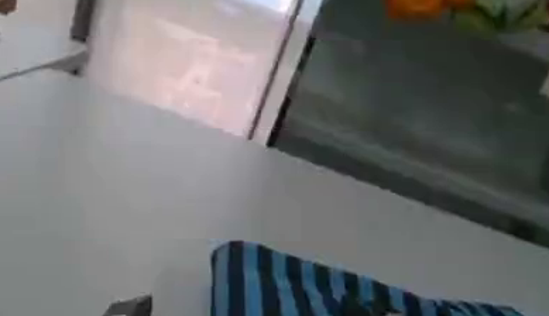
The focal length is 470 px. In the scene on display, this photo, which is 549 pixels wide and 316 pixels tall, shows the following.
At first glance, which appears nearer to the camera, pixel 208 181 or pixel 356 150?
pixel 208 181

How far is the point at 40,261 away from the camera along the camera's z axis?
228 millimetres

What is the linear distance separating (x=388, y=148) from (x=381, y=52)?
0.385 meters

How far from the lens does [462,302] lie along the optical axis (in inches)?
14.32

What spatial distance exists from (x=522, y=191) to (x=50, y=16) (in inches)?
64.04

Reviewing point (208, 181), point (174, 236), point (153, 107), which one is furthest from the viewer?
point (153, 107)

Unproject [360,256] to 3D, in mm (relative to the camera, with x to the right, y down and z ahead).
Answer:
(71, 82, 394)

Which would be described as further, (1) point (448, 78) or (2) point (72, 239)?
(1) point (448, 78)

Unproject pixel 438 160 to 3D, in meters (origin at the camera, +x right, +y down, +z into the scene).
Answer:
(0.440, 0.009, 1.325)

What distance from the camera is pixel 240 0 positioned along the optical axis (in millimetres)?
1588

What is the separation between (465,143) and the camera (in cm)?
155.9

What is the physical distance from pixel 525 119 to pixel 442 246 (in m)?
1.219

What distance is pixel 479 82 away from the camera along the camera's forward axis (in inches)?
59.02

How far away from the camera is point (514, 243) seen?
24.17 inches

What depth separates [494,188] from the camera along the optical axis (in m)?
1.274

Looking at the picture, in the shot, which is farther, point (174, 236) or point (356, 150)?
point (356, 150)

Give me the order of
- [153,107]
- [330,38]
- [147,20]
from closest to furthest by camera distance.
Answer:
[153,107], [330,38], [147,20]

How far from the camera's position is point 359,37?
1445 millimetres

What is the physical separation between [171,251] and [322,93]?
1.252m

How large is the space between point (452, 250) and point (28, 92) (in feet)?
1.509

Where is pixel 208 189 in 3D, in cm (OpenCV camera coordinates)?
(-5.8, 2.8, 39.9)

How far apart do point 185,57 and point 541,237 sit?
1296 millimetres

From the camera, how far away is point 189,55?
1.641 metres
